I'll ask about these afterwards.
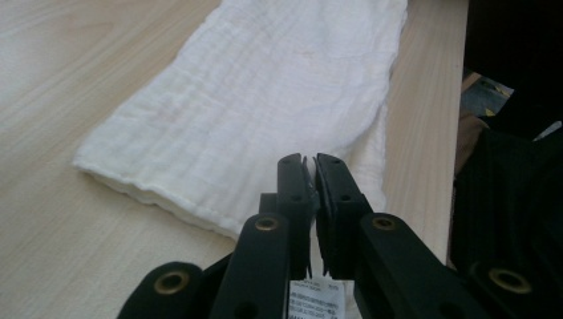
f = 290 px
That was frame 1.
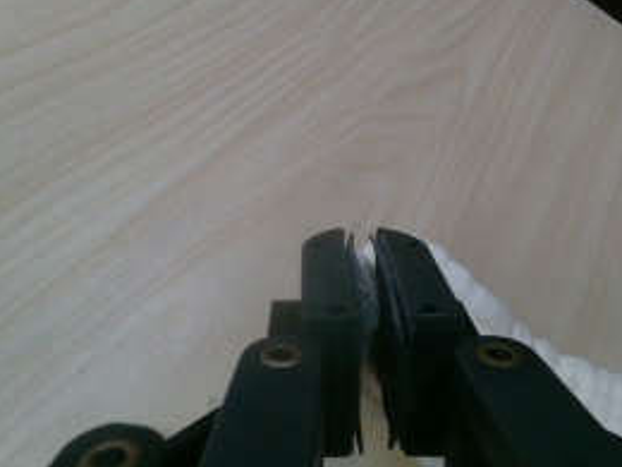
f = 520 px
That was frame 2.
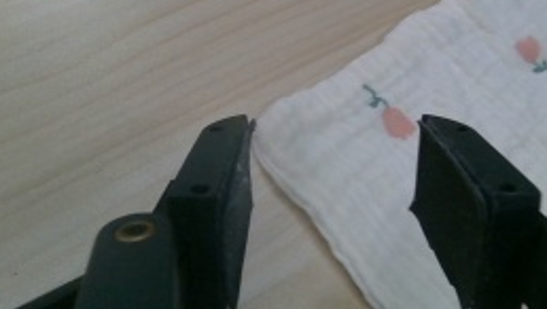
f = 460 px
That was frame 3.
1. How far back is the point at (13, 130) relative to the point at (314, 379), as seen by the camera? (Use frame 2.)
That's about 10.2 cm.
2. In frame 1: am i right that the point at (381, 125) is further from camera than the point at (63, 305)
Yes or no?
yes
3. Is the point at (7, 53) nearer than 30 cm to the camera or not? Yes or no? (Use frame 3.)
yes
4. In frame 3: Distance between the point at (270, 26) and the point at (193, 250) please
It's about 13.6 cm.
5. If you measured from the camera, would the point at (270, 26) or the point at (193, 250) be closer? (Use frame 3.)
Looks like the point at (193, 250).
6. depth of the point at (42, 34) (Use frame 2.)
Approximately 19.2 cm.
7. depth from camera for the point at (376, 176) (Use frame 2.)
The camera is 21.5 cm from the point at (376, 176).
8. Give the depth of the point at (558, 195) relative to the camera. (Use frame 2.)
About 25.2 cm from the camera.
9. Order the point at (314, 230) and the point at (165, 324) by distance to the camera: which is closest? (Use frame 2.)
Closer: the point at (165, 324)
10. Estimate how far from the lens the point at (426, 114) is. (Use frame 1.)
Maybe 20.7 cm.
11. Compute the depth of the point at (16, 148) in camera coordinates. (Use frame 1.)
Its depth is about 12.6 cm.
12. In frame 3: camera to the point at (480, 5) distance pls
Estimated at 23.3 cm.
